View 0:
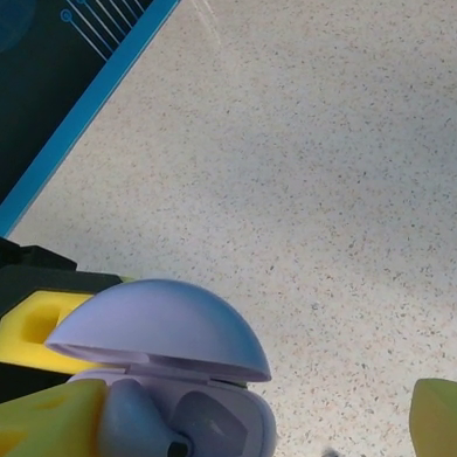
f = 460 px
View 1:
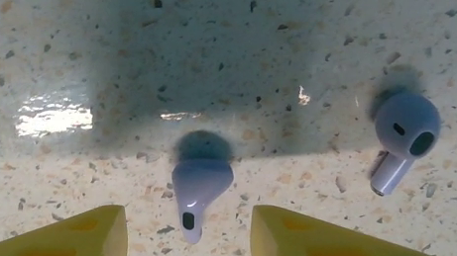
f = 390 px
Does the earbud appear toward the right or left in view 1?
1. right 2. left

1. right

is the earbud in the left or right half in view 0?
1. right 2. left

2. left

